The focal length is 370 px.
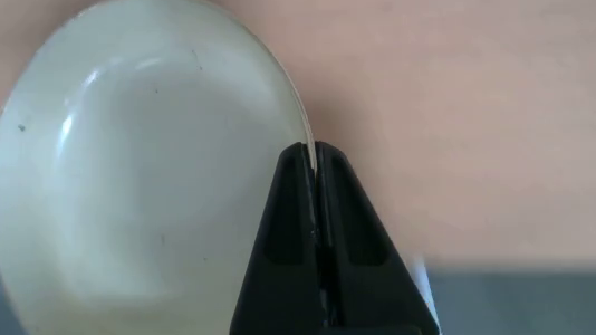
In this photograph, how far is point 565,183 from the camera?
0.165m

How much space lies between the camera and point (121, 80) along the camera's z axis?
0.156 m

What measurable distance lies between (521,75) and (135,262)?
0.631 ft

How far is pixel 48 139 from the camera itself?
0.157m

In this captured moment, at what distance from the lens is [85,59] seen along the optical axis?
0.151 meters

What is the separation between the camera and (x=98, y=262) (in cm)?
15.9

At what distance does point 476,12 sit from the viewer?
0.564ft

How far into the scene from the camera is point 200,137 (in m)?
0.152

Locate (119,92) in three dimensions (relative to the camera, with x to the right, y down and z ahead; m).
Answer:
(-0.078, -0.033, 0.156)

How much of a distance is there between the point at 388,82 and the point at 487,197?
68mm

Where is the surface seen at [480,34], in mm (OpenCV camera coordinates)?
(84, -62, 170)

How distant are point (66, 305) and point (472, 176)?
186 millimetres

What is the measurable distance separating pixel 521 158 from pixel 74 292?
20.5cm

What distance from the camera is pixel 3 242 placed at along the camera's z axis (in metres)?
0.147

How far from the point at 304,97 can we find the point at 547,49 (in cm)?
11.2

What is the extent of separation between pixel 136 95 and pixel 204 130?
0.115 feet

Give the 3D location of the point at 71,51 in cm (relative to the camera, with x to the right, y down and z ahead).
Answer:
(-9.5, -4.9, 14.8)

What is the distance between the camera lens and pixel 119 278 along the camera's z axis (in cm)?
15.9
